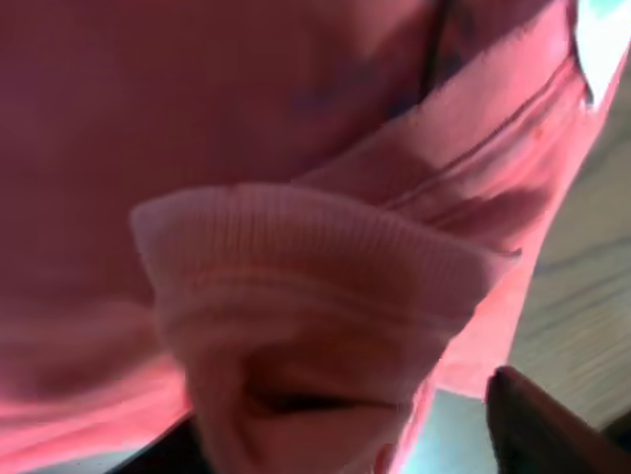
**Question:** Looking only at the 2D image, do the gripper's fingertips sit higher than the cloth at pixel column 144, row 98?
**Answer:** Nope.

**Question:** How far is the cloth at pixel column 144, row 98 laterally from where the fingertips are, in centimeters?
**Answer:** Left 6.3 centimeters.

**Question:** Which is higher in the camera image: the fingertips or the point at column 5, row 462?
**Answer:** The fingertips.

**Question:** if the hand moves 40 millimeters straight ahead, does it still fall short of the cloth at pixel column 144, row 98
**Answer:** Yep.

